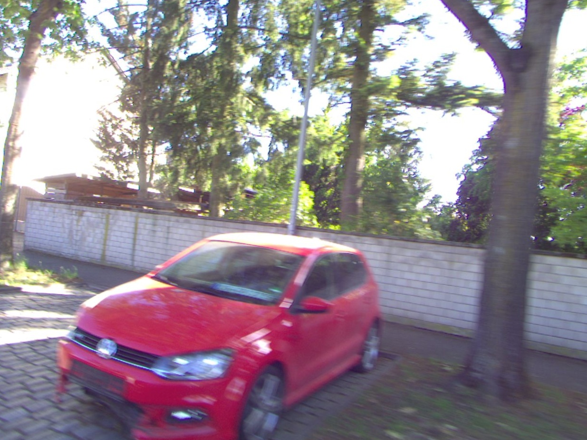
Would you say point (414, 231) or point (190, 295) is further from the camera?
point (414, 231)

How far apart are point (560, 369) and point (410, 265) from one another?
2.55 m

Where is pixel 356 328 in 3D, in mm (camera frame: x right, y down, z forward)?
(643, 1087, 4883)

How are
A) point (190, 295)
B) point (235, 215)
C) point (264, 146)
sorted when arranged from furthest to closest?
point (264, 146), point (235, 215), point (190, 295)

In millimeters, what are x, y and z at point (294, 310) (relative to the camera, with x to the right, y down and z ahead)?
(2, 691, 3696)

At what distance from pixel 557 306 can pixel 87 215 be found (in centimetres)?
1028

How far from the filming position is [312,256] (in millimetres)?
4275

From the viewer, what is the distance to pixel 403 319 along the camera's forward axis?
8.01m

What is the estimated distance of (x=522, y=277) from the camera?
4.42m

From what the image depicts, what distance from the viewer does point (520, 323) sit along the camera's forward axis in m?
4.44

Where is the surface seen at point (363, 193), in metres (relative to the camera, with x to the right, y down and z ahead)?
(1.23, -0.45, 8.46)

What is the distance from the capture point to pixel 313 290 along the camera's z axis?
415 centimetres

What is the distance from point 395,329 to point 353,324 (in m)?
3.29

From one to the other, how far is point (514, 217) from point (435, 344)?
3023mm

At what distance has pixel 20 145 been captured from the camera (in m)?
8.43

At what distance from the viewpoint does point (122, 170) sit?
15862 millimetres

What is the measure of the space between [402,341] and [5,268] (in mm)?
7092

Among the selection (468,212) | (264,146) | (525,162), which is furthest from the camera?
(468,212)

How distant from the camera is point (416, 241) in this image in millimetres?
7981

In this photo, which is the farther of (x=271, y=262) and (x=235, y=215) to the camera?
(x=235, y=215)

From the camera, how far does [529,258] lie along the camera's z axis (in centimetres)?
443

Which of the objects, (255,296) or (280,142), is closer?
(255,296)

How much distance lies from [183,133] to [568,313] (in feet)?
25.2
